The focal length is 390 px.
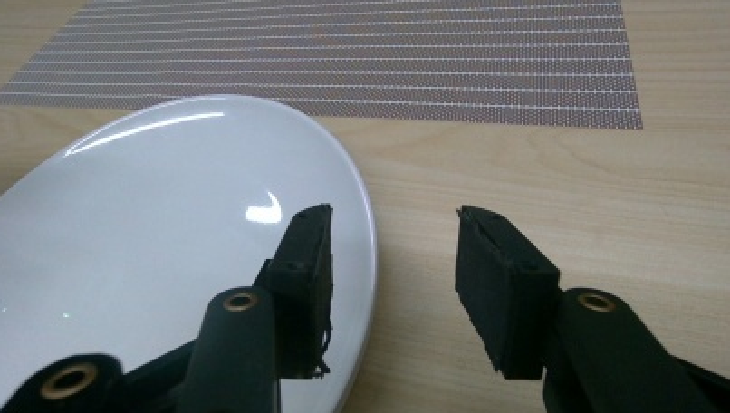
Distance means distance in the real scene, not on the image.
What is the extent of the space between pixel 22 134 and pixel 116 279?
0.556 feet

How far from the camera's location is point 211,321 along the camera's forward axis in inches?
2.47

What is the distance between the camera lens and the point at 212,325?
62 millimetres

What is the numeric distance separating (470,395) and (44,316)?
19.4 centimetres

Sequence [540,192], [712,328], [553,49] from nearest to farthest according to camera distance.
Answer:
[712,328], [540,192], [553,49]

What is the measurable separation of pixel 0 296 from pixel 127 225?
0.210ft

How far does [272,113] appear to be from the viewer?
194 millimetres

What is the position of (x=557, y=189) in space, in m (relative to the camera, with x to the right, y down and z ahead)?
(0.086, -0.008, 0.177)

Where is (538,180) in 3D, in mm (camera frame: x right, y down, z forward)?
(80, -12, 181)

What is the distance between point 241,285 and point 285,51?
0.558 feet

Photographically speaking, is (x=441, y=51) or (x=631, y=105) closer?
(x=631, y=105)

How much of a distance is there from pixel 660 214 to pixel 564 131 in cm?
5.7

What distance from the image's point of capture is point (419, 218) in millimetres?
180

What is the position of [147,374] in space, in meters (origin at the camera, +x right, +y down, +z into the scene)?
(-0.034, 0.026, 0.061)

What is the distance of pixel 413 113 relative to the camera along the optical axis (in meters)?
0.22

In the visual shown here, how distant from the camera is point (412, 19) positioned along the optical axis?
0.27 meters

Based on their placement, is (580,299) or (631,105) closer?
(580,299)

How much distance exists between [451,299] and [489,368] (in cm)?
2.9

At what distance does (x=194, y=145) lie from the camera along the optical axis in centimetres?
20.8

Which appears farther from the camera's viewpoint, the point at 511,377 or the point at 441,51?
the point at 441,51

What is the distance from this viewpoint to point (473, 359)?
0.14 metres

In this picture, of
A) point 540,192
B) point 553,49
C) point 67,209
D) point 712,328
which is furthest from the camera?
point 553,49

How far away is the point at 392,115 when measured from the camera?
0.720 feet
